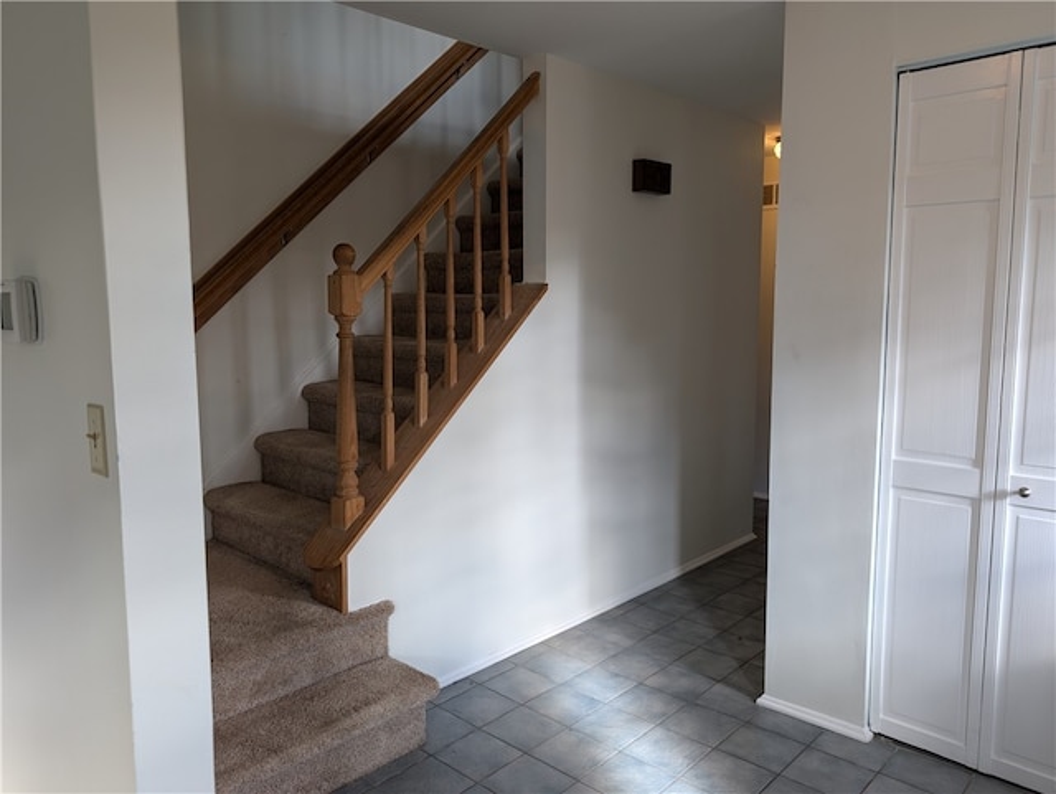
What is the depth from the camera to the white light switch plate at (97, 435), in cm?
138.5
